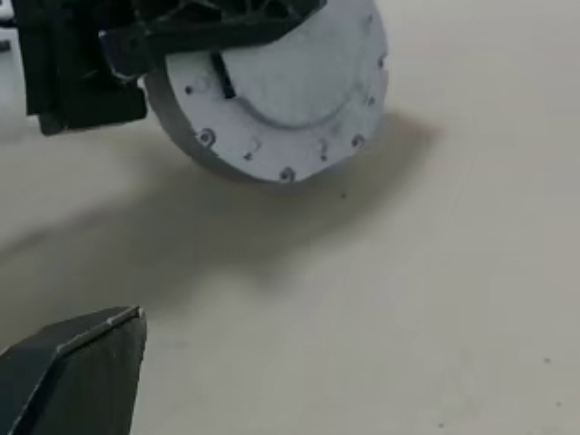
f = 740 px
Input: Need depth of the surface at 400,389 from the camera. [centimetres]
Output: Somewhere near 20.9 cm.
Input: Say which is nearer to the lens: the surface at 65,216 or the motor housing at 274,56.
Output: Should be the motor housing at 274,56.
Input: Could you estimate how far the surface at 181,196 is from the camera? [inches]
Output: The surface at 181,196 sits about 11.3 in away.
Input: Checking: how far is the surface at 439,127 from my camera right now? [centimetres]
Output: Depth: 31.0 cm.
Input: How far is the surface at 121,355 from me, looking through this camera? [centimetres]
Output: I'd say 9.4 cm.
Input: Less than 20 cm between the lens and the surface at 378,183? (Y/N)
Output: N
